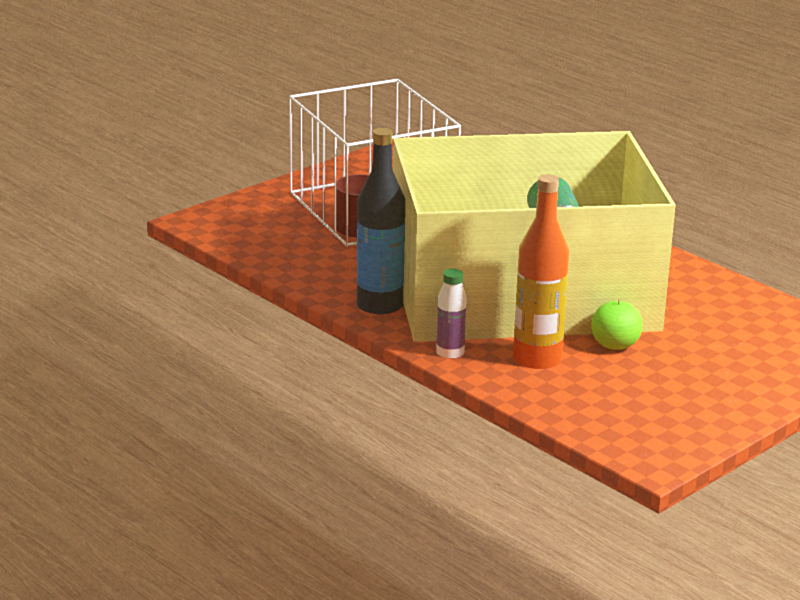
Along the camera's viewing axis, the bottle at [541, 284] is 2.7 m out.
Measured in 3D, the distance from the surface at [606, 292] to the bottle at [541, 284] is 0.2 m.
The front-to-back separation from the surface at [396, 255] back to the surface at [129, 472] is 1.0 m.
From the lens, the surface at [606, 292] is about 2.8 m away.
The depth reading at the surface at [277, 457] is 4.0 m.
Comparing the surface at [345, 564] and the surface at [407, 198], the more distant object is the surface at [345, 564].
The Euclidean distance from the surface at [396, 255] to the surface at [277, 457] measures 1.2 m.
